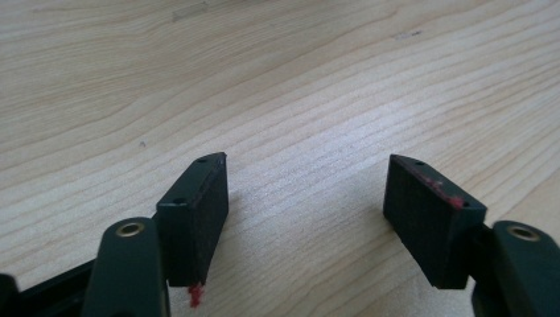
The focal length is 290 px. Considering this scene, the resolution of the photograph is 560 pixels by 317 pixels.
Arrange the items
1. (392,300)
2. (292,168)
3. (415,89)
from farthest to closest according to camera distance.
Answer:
(415,89), (292,168), (392,300)

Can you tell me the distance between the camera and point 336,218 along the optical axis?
0.109 metres

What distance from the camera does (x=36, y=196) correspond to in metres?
0.110

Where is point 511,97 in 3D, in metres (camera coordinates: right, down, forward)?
(0.115, -0.031, 0.141)

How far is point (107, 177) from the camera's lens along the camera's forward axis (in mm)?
115

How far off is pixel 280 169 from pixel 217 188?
40 millimetres

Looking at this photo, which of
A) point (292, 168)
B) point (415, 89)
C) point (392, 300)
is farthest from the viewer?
point (415, 89)

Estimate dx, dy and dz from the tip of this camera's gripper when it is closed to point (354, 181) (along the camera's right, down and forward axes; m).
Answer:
(0.021, 0.002, 0.003)

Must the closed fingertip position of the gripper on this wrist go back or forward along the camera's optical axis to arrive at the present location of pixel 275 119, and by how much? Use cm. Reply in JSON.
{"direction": "forward", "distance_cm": 1.8}

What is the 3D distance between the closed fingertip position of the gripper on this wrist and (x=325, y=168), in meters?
0.012

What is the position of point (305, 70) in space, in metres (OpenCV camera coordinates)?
(0.013, -0.045, 0.147)

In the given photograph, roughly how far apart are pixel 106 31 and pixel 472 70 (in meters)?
0.200

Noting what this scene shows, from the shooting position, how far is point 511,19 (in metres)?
0.171

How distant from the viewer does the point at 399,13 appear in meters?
0.172

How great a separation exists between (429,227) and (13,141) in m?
0.162

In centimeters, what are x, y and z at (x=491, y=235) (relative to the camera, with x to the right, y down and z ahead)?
(4.7, 1.7, 6.2)

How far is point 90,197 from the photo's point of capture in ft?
0.364

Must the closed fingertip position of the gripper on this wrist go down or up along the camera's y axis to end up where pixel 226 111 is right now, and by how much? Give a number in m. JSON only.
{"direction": "up", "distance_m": 0.029}

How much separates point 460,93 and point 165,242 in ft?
0.484

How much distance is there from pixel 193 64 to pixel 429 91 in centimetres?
12.0

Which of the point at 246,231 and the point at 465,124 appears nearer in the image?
the point at 246,231

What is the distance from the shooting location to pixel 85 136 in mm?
124

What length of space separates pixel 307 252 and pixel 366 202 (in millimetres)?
31

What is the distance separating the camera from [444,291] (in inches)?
3.79

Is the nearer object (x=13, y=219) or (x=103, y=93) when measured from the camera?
(x=13, y=219)

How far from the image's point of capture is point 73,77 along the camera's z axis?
5.56 inches

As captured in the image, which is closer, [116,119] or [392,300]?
[392,300]
